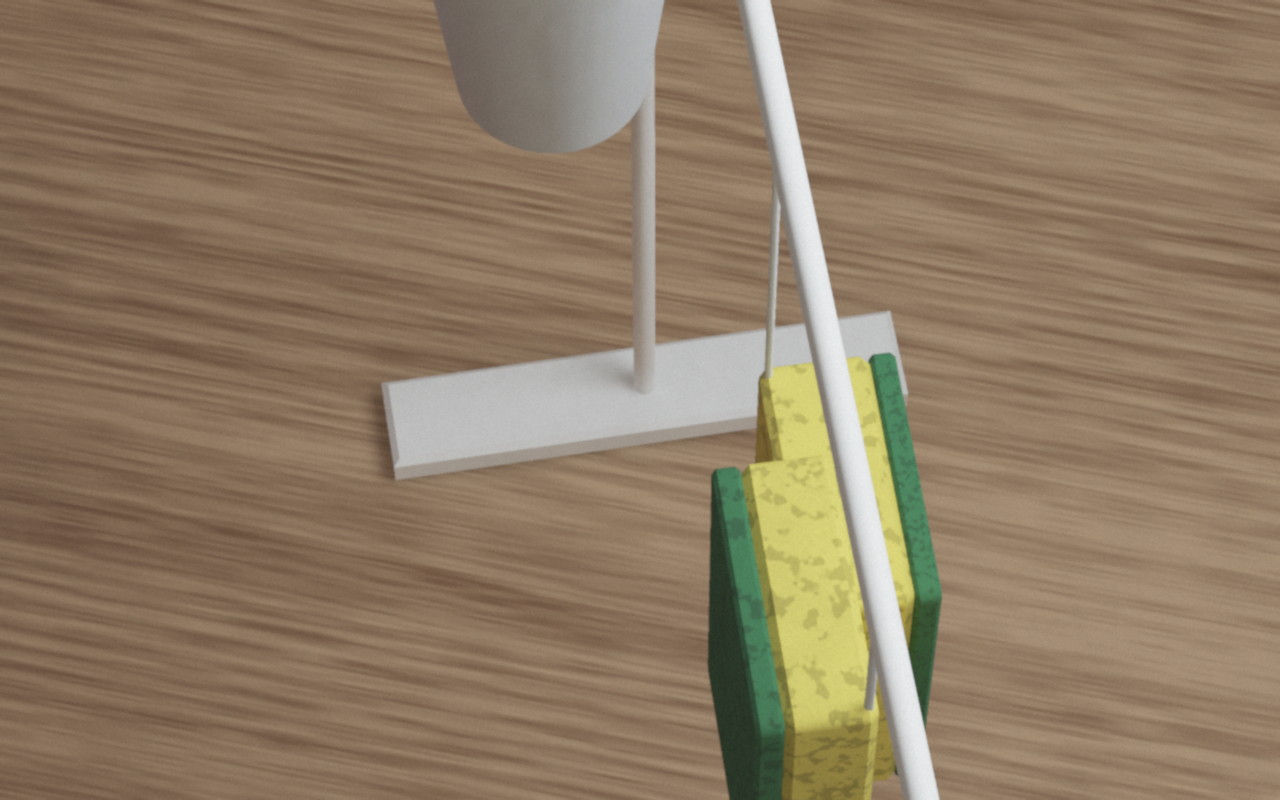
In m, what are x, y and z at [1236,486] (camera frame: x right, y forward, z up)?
(0.183, 1.362, -0.027)

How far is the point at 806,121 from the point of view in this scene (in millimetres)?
1427

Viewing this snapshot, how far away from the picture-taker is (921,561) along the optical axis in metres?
0.974

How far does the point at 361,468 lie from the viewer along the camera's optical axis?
53.78 inches

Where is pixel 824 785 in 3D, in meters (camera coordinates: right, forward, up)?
(0.038, 0.918, -0.080)

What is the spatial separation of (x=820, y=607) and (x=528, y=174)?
0.530m

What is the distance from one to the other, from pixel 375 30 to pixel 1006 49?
20.6cm

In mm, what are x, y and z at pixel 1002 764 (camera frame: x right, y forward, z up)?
(108, 1317, -108)

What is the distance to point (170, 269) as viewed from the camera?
1.401 metres

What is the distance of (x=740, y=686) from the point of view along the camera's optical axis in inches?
36.11

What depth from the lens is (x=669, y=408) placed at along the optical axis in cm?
136.2

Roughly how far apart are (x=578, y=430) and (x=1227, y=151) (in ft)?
0.768

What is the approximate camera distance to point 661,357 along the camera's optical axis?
137.1cm

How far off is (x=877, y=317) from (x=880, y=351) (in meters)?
0.012

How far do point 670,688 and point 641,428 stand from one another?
0.276 feet

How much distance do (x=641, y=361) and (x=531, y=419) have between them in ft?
0.133

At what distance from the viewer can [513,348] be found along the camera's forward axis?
1386mm

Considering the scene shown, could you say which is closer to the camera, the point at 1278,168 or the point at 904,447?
the point at 904,447

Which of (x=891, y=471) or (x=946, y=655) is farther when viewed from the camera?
(x=946, y=655)

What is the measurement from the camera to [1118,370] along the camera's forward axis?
138.2 centimetres

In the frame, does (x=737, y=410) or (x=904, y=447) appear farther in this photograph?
(x=737, y=410)
